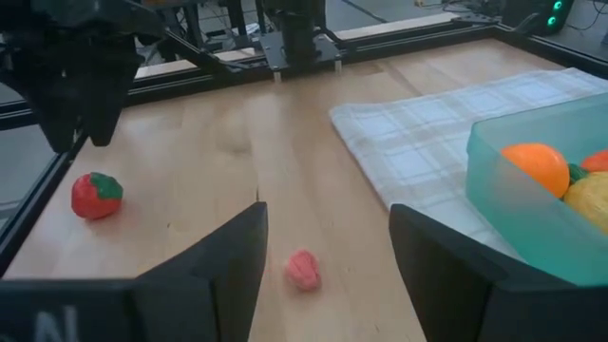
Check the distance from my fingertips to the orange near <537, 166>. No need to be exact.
0.21m

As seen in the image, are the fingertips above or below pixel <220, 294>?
above

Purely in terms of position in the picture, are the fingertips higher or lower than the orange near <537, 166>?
lower

